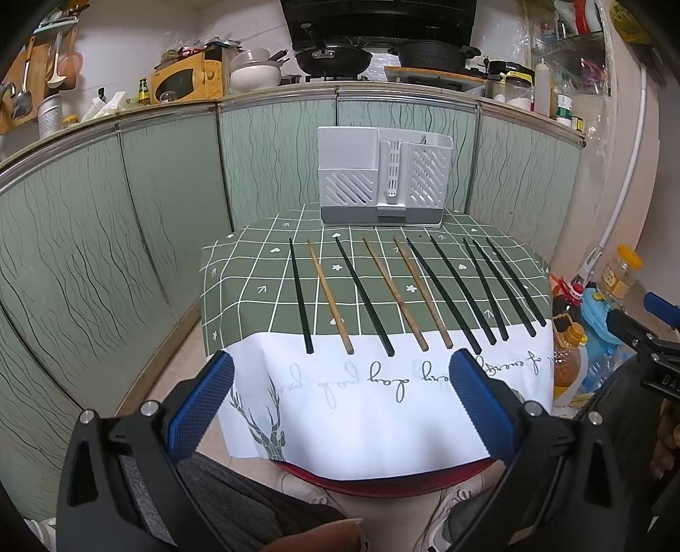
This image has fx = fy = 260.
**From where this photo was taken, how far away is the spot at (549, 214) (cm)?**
Roughly 70.5cm from the viewpoint.

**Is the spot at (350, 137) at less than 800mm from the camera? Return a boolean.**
True

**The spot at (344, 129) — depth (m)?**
The camera is 0.396m from the spot at (344, 129).

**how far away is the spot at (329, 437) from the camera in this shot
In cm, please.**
About 18.9cm from the camera.

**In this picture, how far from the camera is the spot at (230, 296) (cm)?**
Its depth is about 32.2cm.

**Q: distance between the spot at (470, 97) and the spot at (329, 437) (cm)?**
89.6cm

